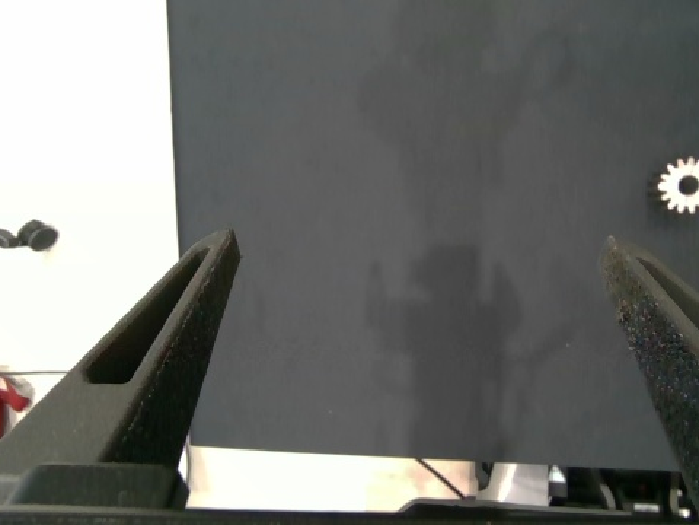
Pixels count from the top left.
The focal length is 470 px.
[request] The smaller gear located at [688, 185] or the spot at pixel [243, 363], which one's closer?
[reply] smaller gear located at [688, 185]
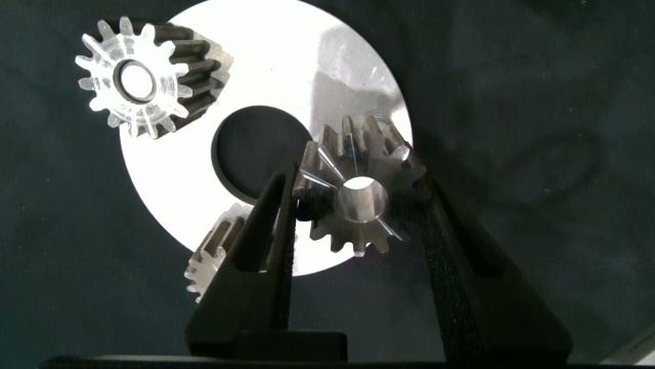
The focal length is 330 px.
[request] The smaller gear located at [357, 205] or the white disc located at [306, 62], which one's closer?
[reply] smaller gear
